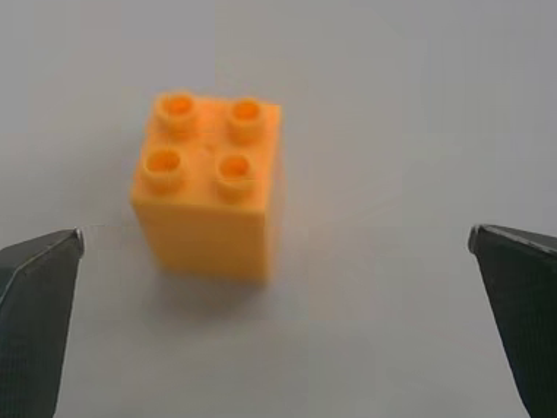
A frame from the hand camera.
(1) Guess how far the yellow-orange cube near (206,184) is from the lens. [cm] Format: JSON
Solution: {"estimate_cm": 12.1}
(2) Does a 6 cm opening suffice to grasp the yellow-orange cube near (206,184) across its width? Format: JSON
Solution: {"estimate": true}
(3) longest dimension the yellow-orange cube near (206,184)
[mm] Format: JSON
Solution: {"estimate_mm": 43}
